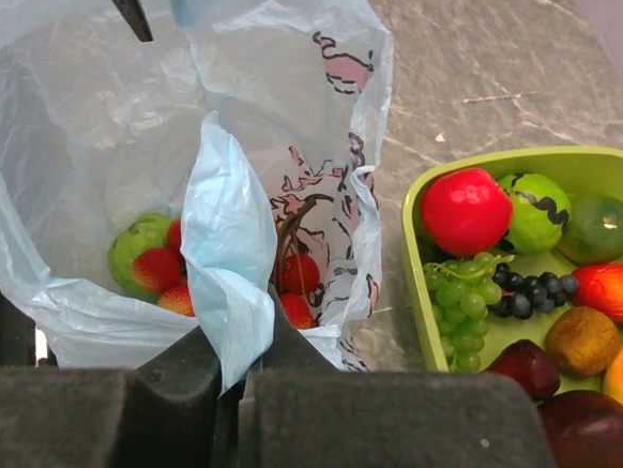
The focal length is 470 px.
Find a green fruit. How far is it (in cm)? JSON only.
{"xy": [542, 205], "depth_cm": 41.8}
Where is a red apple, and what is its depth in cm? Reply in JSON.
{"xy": [466, 205], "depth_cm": 39.2}
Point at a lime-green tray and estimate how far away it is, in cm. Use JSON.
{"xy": [589, 169], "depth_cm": 46.4}
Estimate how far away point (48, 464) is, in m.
0.029
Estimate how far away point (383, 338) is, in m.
0.447
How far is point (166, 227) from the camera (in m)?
0.377
